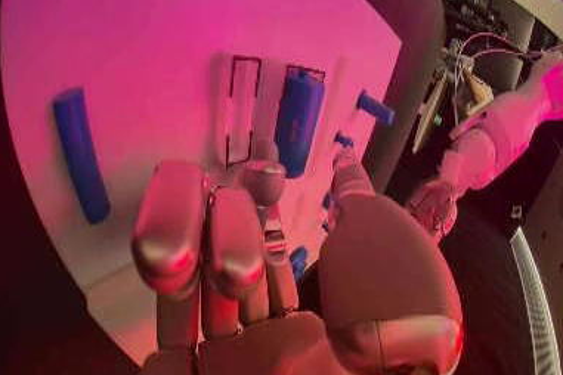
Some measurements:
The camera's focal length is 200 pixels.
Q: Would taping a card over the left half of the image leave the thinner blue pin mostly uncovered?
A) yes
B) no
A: A
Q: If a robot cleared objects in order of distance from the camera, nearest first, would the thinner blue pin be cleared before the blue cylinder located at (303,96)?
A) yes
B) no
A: B
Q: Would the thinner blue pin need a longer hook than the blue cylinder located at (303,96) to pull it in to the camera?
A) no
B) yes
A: B
